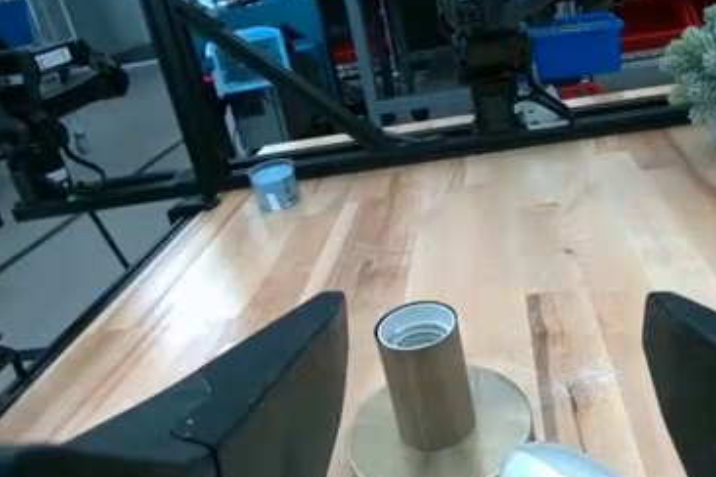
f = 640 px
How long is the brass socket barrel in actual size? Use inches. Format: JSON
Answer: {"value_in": 2.8}
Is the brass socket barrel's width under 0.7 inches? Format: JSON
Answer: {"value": false}
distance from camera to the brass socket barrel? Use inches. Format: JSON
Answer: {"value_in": 11.8}
